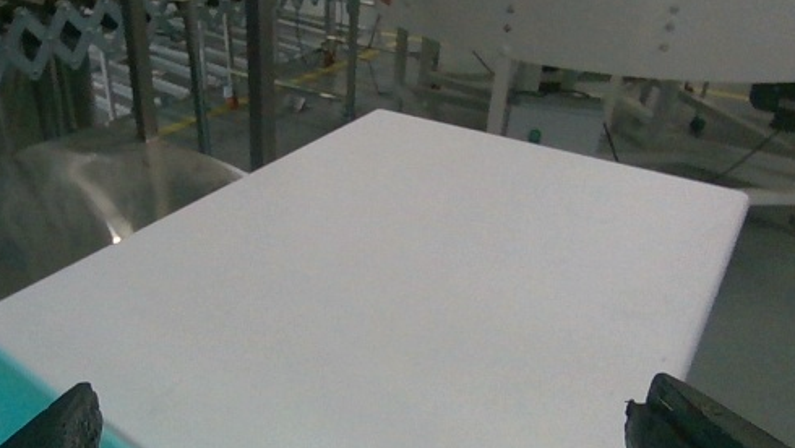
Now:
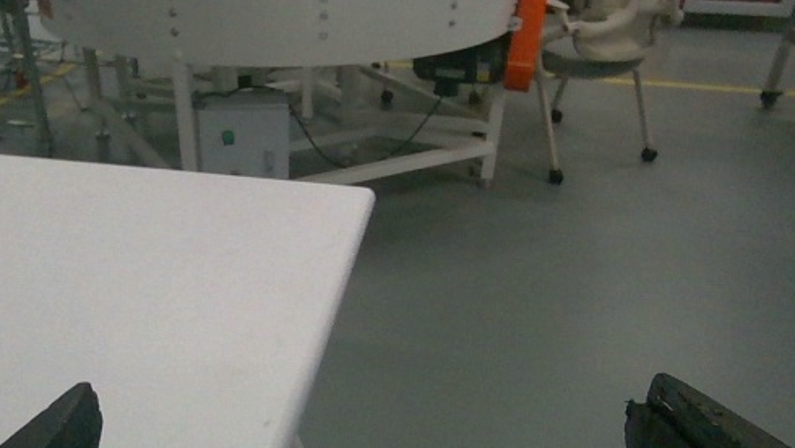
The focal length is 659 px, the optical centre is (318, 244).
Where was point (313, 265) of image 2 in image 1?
[692, 247]
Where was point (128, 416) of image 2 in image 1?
[535, 325]
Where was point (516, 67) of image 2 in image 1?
out of view
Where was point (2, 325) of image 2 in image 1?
[415, 237]
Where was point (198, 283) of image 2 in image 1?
[580, 239]
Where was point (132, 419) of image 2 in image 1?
[539, 328]
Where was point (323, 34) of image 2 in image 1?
[663, 45]
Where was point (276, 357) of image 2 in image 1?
[665, 313]
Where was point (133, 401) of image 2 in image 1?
[537, 316]
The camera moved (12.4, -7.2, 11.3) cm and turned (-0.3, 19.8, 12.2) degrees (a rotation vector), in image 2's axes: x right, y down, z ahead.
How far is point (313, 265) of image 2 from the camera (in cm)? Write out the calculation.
Same point in image 1: (692, 247)
Lens distortion: small
Without the rotation = (692, 247) rotated by (0.3, -19.8, -12.2) degrees = (426, 196)
Disparity in x = 426 - 313 = 113 px
Pixels from centre = 426 - 318 = 108 px
Depth = (focal length × move right - pixels from centre × move ahead) / disparity = (659 × 12.4 - 108 × 11.3) / 113 = (8171.6 - 1220.4) / 113 = 6951.2 / 113 = 61.5 cm
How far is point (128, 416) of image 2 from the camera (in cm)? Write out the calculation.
Same point in image 1: (535, 325)
Lens distortion: small
Without the rotation = (535, 325) rotated by (0.3, -19.8, -12.2) degrees = (312, 296)
Disparity in x = 312 - 128 = 184 px
Pixels from centre = 312 - 318 = -6 px
Depth = (focal length × move right - pixels from centre × move ahead) / disparity = (659 × 12.4 - (-6) × 11.3) / 184 = (8171.6 - (-67.8)) / 184 = 8239.4 / 184 = 44.8 cm
